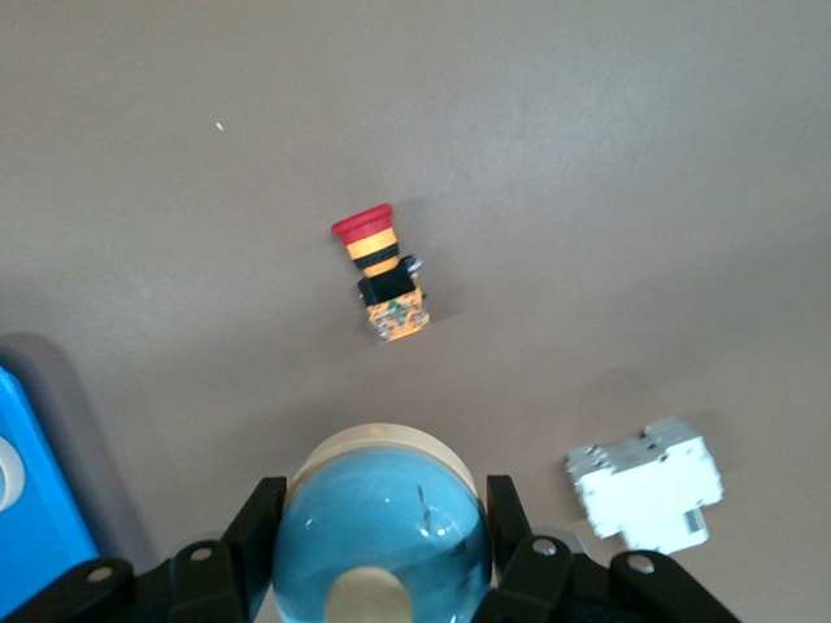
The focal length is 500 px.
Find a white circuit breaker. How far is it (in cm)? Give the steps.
Pixel: (645, 488)
Opposite edges: (587, 513), (717, 470)
Size in the image = sqrt((717 - 587)**2 + (513 - 470)**2) = 137 px
Actual size ~ 7.9 cm
Depth = focal length * actual size / size in the image = 500 * 7.9 / 137 = 28.8 cm
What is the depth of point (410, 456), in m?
0.14
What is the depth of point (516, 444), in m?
0.33
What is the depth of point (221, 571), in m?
0.10
